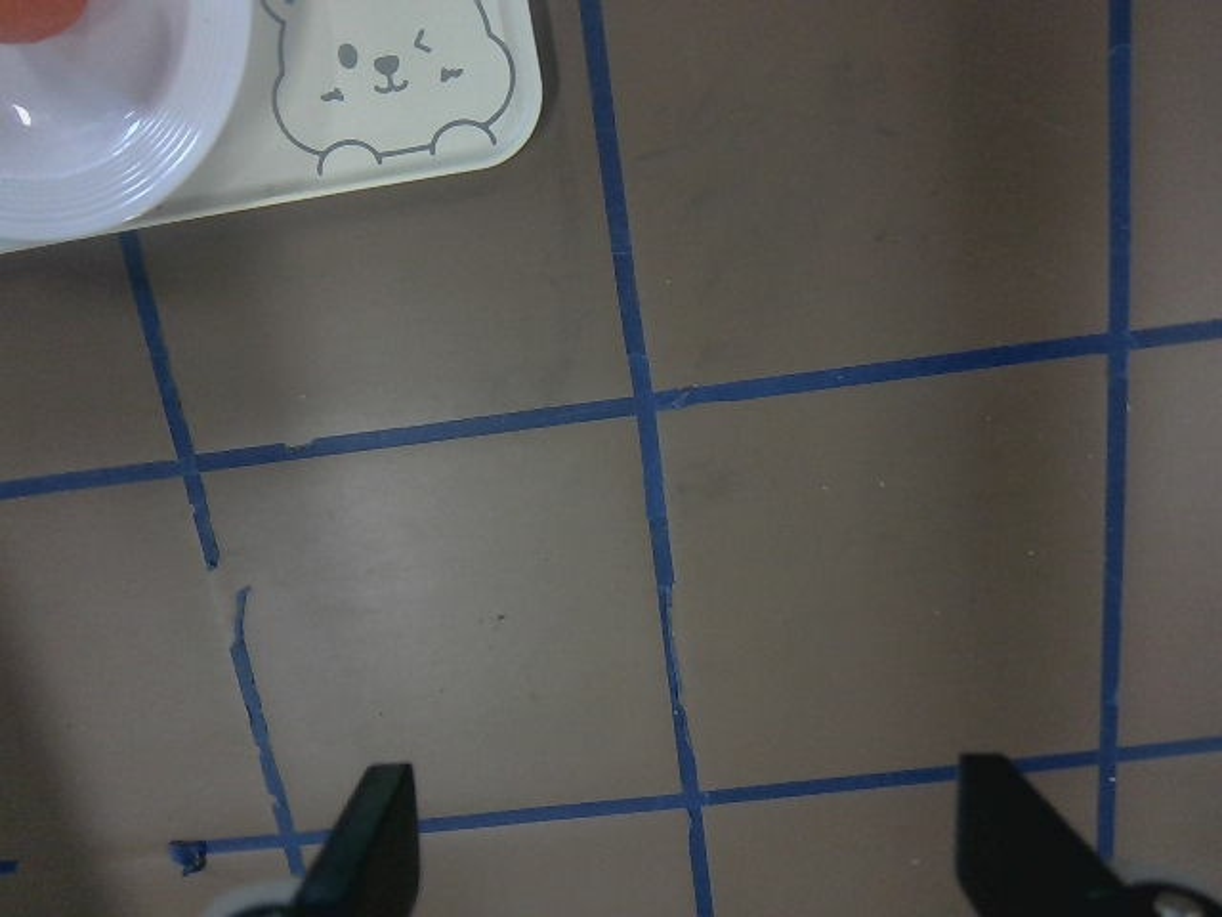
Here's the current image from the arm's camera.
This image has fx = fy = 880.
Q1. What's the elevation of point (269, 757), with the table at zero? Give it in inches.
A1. It's 0.0 inches up.

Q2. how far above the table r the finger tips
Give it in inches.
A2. I'd estimate 12.8 inches.

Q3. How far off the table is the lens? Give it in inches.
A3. The camera is at 18.3 inches.

